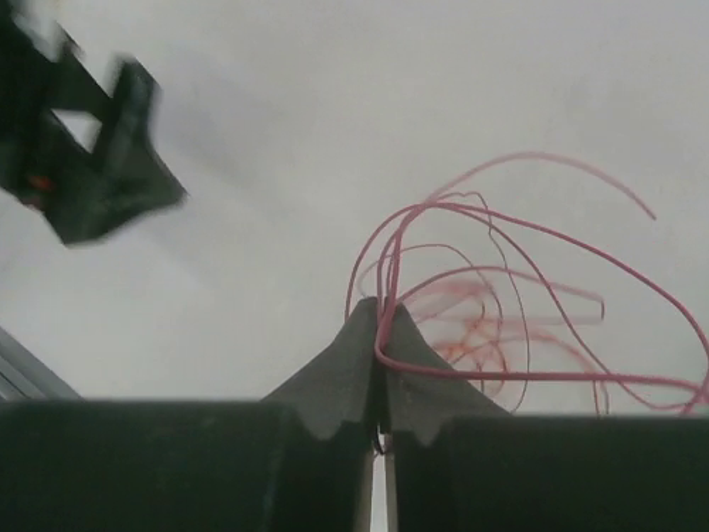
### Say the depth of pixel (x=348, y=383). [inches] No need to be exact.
That's 3 inches.

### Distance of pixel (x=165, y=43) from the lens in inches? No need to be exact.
Roughly 22 inches.

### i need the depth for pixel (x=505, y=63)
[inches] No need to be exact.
It's roughly 19 inches from the lens.

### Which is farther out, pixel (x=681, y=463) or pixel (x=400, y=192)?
Farther: pixel (x=400, y=192)

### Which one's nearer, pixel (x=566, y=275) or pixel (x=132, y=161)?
Should be pixel (x=132, y=161).

